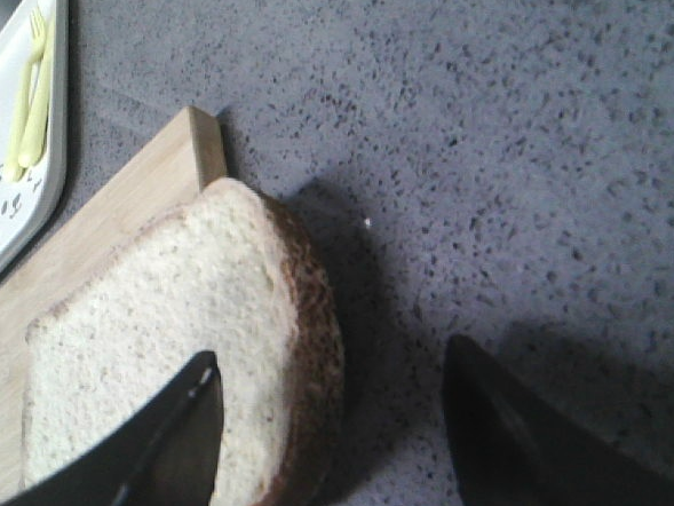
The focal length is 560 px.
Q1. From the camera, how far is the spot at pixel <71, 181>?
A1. Depth: 33.6 centimetres.

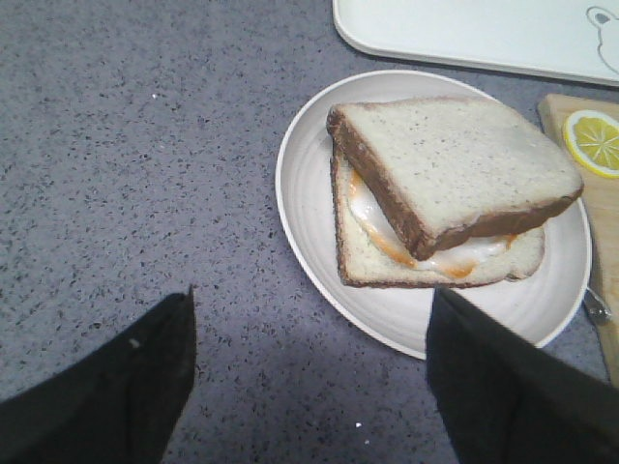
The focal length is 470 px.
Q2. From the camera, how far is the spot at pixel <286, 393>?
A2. Depth: 24.0 centimetres.

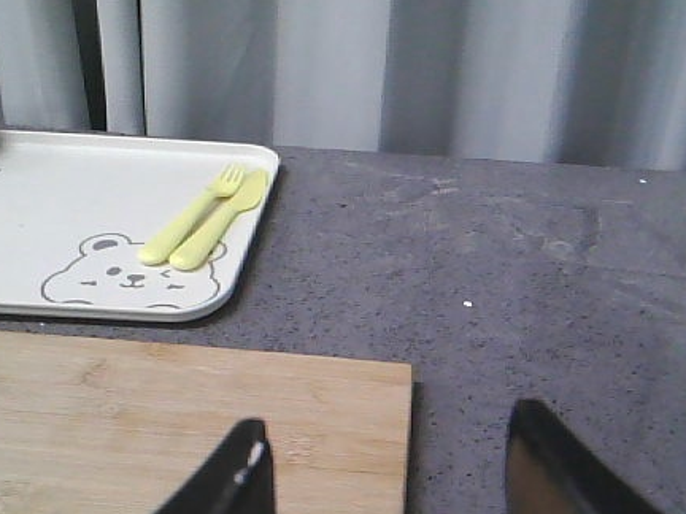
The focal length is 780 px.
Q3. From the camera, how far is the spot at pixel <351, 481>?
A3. Depth: 36.4 centimetres.

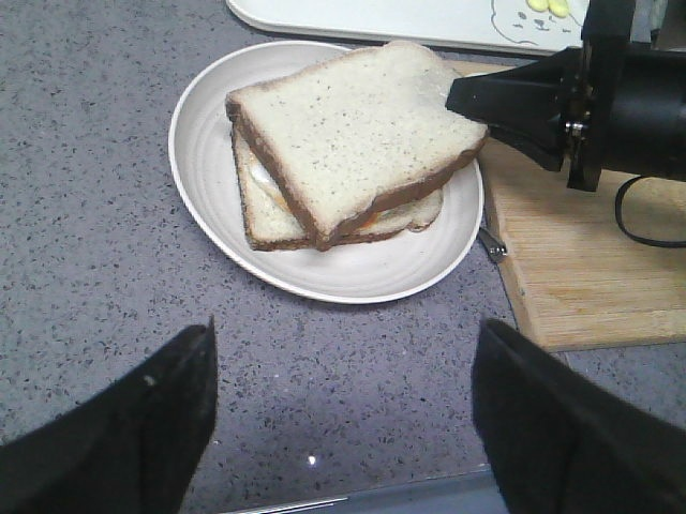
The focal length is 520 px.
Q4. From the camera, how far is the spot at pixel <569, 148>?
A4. Depth: 28.7 centimetres.

